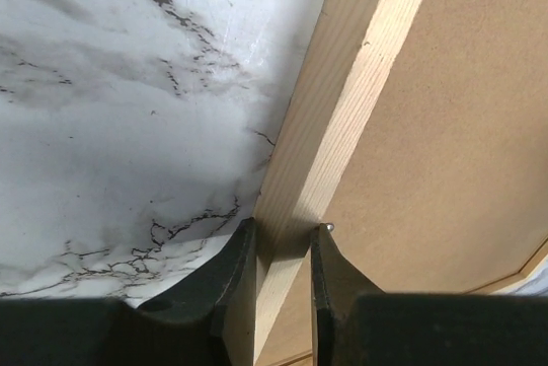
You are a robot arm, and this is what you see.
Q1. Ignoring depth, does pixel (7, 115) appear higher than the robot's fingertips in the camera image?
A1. Yes

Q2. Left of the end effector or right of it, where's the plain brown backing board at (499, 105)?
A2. Right

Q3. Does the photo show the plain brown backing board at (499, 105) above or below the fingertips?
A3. Above

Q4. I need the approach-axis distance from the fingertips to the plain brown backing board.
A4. 6.4 centimeters

